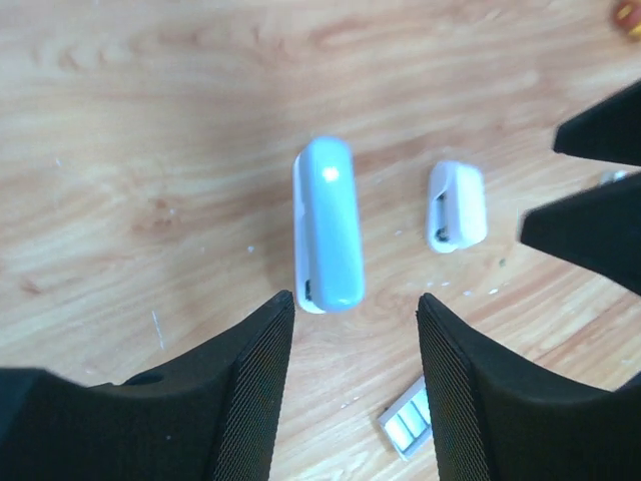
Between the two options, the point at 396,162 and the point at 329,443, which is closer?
the point at 329,443

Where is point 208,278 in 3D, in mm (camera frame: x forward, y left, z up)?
(267, 67, -23)

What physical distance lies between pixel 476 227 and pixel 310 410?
6.42 inches

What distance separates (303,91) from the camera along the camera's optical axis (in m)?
0.303

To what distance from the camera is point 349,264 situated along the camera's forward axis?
0.245 metres

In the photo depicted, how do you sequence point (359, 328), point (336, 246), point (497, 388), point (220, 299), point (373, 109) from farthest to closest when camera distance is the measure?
point (373, 109) → point (359, 328) → point (220, 299) → point (336, 246) → point (497, 388)

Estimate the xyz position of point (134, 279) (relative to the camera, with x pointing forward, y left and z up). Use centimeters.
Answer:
(25.4, 10.5, -2.2)

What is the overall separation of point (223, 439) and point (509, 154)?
35.3 centimetres

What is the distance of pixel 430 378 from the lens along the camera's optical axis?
0.379ft

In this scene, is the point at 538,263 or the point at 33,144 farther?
the point at 538,263

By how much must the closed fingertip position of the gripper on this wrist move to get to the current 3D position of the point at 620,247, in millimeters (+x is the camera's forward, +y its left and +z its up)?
(-28, -77, 18)

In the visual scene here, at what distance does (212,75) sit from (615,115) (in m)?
0.229

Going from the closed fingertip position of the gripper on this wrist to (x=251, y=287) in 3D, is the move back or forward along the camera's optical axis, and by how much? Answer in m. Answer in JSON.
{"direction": "forward", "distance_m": 0.127}

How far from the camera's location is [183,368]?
0.083m

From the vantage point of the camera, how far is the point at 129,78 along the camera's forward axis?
26.7 centimetres

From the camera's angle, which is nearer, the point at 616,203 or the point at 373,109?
the point at 616,203

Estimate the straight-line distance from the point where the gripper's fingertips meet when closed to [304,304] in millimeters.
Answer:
133

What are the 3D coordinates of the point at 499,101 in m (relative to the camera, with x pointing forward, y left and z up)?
(0.363, -0.155, 0.120)

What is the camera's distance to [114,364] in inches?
9.67

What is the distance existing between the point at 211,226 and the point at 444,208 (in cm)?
16.4

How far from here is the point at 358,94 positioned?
0.317 metres

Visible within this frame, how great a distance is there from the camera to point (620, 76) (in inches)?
16.66

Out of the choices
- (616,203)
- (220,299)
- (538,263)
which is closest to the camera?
(616,203)

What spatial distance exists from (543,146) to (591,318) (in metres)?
0.161

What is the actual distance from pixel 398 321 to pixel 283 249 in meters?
0.097

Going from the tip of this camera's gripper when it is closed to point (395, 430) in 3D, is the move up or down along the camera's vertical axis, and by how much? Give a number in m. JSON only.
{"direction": "down", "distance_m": 0.108}

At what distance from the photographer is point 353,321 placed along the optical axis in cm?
29.4
